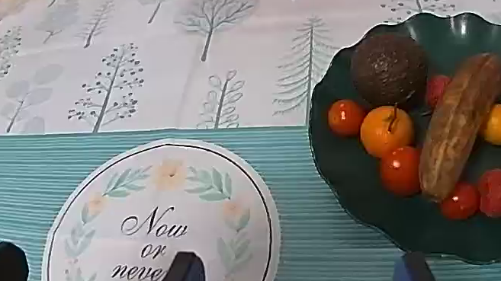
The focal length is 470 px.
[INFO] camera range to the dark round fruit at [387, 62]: 34.1 centimetres
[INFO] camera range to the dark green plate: 30.7 centimetres
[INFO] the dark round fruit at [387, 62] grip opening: 5.8 centimetres
